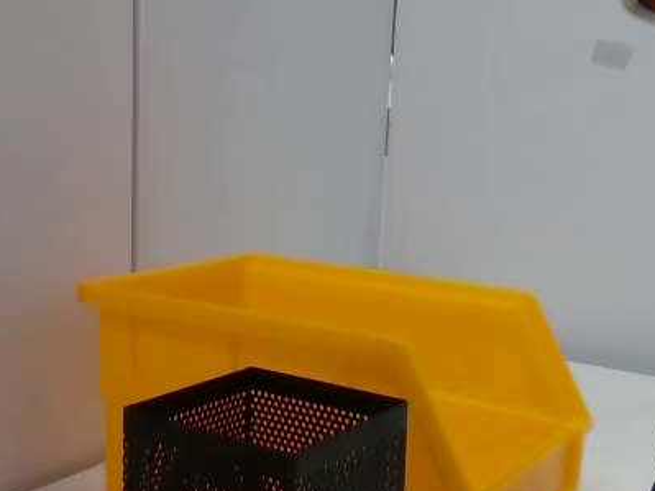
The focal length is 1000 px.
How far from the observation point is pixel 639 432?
2.224ft

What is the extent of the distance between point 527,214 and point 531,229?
13mm

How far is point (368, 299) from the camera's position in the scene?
1.791ft

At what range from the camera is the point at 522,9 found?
2.856ft

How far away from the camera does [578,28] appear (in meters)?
0.85

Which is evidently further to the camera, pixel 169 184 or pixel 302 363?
pixel 169 184

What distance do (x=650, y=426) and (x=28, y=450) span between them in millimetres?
417

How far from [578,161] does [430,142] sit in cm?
13.5

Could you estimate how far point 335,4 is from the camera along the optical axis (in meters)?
0.81

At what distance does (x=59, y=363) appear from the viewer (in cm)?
54.5

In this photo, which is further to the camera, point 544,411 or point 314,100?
point 314,100

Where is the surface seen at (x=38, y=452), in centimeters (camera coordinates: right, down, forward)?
(-15.7, 11.3, 53.8)

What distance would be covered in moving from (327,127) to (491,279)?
21.5cm

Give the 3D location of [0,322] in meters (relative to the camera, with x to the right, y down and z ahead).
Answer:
(-0.166, 0.039, 0.503)

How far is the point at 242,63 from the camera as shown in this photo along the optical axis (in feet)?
2.25

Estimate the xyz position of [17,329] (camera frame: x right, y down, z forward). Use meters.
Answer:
(-0.160, 0.043, 0.513)

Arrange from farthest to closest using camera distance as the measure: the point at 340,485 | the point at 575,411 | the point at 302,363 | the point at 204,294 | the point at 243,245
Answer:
the point at 243,245
the point at 204,294
the point at 575,411
the point at 302,363
the point at 340,485

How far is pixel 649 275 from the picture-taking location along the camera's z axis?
84.4 centimetres

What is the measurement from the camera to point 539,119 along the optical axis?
873 mm

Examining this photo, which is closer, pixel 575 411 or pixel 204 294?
pixel 575 411

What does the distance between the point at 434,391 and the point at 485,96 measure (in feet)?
1.41

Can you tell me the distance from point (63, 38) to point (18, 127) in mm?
56

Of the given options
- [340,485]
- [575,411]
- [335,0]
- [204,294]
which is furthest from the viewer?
[335,0]
